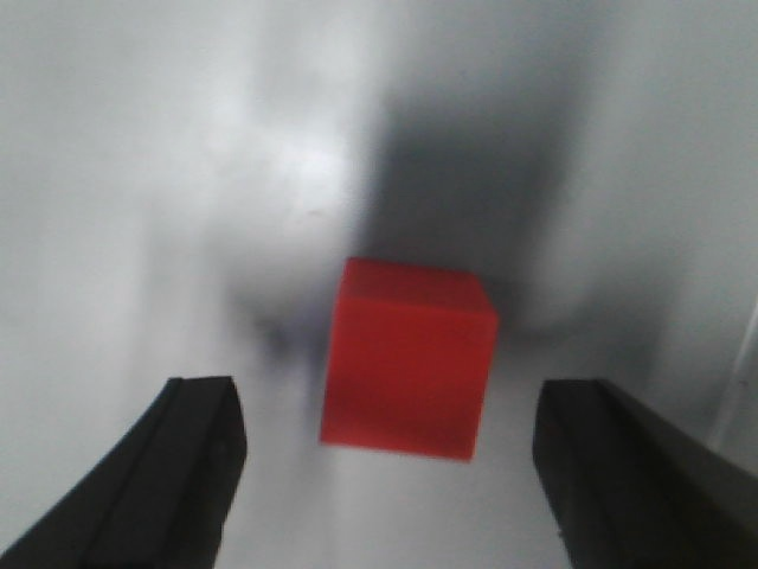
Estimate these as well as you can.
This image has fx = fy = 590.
- Edge to edge, how wide is the red block near (x=415, y=328)?
[a] 1.3 inches
[b] 2.6 inches
[c] 5.2 inches
- [a] 1.3 inches
